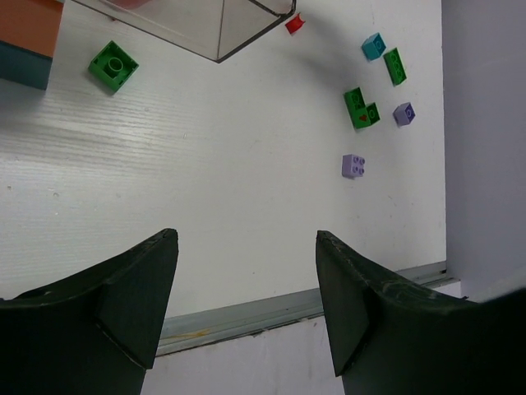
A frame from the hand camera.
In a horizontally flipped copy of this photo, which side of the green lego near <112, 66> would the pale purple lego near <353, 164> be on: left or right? left
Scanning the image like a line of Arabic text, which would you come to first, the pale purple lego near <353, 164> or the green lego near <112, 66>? the pale purple lego
